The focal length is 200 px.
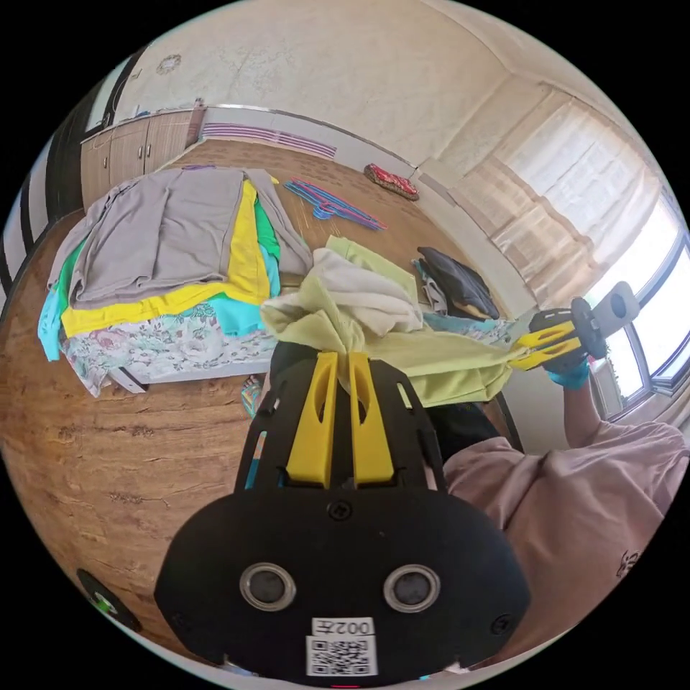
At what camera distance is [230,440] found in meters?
0.672

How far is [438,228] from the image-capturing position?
4.889 ft

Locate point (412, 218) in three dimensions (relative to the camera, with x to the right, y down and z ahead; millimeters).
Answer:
(475, -980, 1281)

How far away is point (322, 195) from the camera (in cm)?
75.5

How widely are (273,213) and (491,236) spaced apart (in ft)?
5.594

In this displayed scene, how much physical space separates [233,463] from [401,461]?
0.836 metres

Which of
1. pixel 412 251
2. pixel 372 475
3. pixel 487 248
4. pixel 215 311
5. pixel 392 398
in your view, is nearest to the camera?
pixel 372 475

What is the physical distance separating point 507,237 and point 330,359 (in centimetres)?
189.5

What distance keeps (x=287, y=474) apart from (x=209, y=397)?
856mm

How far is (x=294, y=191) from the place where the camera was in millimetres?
707

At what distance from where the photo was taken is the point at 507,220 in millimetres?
1146

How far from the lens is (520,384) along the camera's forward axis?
139.0 centimetres

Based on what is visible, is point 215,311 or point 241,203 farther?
point 241,203

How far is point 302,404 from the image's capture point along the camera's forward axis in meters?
0.086

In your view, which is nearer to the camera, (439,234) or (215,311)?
(215,311)

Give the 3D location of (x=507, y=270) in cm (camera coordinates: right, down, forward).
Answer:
(123.4, -62.9, 123.0)

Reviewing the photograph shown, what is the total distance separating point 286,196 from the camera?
0.656 metres

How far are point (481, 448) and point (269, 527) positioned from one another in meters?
0.345

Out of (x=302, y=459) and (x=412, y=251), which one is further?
(x=412, y=251)

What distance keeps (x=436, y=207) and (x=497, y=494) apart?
2304 millimetres

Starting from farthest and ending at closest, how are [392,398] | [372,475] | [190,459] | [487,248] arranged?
[487,248], [190,459], [392,398], [372,475]

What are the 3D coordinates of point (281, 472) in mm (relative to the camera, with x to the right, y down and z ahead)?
(-23, 42, 61)

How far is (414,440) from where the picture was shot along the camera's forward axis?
2.78 inches
